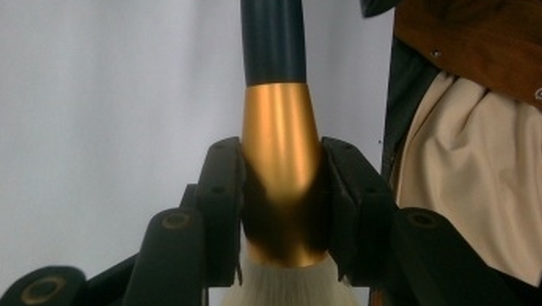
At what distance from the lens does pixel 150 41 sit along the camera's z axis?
0.181m

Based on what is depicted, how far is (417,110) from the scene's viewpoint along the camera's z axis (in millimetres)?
319

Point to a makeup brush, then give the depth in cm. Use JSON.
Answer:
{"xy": [281, 162], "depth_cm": 7.5}

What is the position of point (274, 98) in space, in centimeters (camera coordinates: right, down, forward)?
(0.1, -1.2, 7.4)

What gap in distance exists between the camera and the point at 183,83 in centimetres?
18.4

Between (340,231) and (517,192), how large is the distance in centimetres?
27.0

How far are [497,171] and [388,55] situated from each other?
0.467ft

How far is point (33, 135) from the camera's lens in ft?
0.527

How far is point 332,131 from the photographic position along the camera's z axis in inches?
8.04

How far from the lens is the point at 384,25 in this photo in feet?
0.731

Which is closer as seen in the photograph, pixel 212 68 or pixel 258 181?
pixel 258 181

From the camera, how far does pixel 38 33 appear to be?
16.5cm

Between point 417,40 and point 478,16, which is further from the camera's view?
point 478,16

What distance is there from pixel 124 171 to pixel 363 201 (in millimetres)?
141

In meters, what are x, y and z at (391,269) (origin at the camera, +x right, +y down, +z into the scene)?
(0.023, 0.022, 0.067)

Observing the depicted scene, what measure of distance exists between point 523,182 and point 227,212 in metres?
0.294

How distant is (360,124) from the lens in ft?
0.688

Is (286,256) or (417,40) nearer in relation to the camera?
(286,256)
